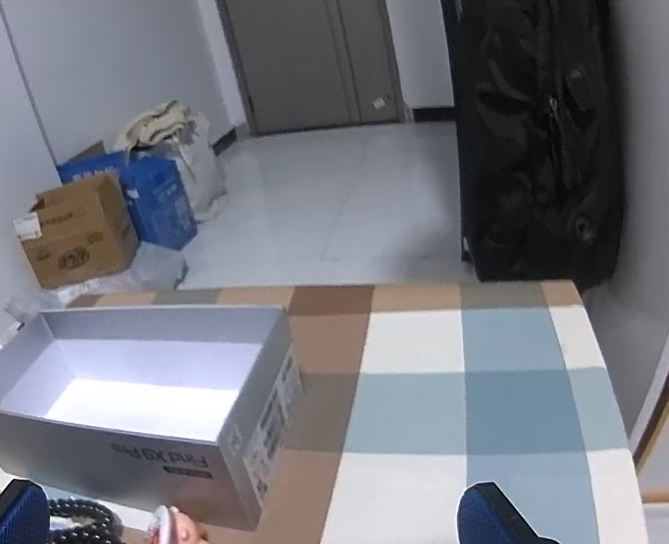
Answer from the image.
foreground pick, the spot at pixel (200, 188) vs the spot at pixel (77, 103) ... spot at pixel (77, 103)
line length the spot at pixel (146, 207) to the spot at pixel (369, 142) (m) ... 1.20
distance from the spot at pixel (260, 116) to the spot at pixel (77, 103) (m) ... 1.29
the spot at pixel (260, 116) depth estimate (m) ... 2.56
